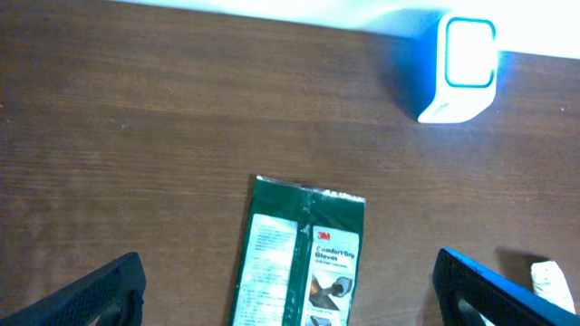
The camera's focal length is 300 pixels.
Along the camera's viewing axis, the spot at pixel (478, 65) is 14.6 inches out.
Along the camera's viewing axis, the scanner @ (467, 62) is 14.5 inches out.
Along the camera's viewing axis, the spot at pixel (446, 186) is 15.8 inches out.
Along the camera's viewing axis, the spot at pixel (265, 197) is 13.6 inches out.
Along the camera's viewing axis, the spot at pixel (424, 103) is 15.5 inches out.
